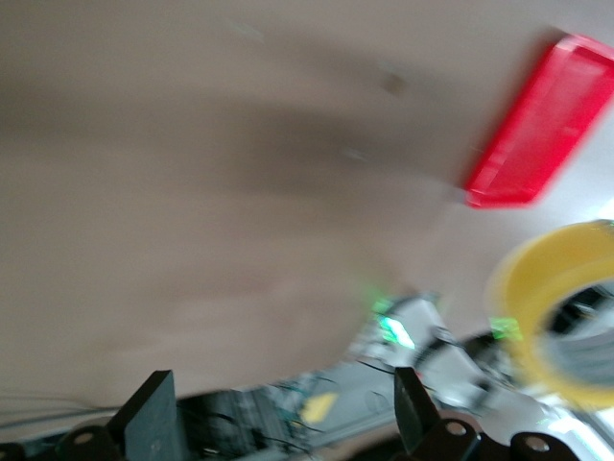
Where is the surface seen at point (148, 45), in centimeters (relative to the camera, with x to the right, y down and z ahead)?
(-16.2, -18.9, 36.9)

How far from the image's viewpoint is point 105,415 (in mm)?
727

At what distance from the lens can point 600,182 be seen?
1.058 meters

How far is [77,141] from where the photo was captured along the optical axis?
0.396m

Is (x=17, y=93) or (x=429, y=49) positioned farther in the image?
(x=429, y=49)

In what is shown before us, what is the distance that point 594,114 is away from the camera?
78.6 centimetres

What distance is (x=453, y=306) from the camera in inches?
45.39

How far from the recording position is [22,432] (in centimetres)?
65.6

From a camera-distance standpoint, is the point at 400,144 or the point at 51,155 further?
the point at 400,144

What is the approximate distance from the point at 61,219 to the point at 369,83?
43.0cm

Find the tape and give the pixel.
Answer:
[539,289]

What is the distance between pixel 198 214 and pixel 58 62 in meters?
0.236

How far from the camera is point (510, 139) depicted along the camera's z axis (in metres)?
0.740

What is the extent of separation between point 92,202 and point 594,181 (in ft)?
4.006

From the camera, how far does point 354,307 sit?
2.915ft

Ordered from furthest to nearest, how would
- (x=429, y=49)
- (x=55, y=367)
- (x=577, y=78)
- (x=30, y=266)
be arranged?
(x=577, y=78), (x=55, y=367), (x=429, y=49), (x=30, y=266)

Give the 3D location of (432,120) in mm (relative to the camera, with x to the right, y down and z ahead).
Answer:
(200, -187, 608)

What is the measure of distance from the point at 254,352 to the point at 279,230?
0.351 m
